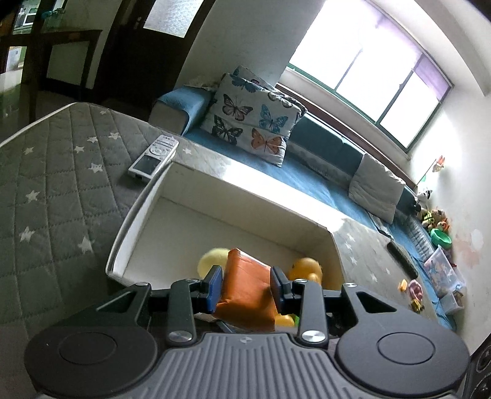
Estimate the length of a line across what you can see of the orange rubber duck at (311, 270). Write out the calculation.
Actual span ≈ 4.5 cm
Edges: (291, 267), (322, 272)
Span in pixels = sqrt((322 - 291)^2 + (272 - 267)^2) = 31 px
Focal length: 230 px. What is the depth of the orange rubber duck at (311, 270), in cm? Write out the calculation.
Distance = focal length * actual span / span in pixels = 230 * 4.5 / 31 = 33.4 cm
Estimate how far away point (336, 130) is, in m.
1.857
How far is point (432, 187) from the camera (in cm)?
193.7
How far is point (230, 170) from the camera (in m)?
0.497
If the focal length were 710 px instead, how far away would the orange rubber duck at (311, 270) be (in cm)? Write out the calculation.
Distance = focal length * actual span / span in pixels = 710 * 4.5 / 31 = 103.1 cm
